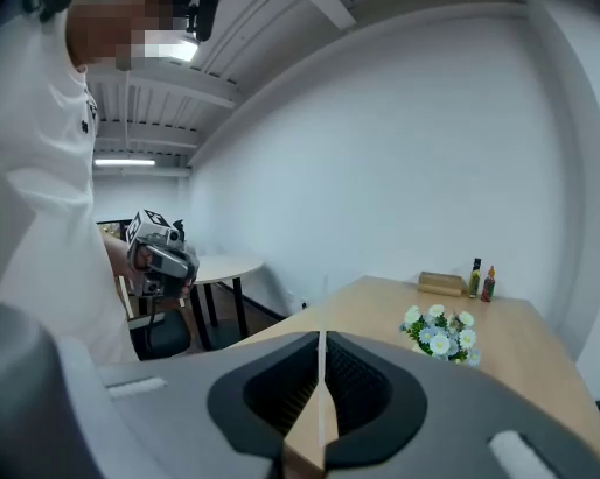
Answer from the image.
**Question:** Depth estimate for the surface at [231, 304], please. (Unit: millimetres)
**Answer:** about 2549 millimetres

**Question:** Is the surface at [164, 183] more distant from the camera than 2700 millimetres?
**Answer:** yep

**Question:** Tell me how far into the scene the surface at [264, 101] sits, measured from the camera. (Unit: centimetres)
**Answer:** about 186.1 centimetres

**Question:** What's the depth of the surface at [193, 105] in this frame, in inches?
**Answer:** about 104.8 inches

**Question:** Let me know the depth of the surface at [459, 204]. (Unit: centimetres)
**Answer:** about 68.9 centimetres

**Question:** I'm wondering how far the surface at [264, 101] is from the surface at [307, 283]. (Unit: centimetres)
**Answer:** about 217.5 centimetres

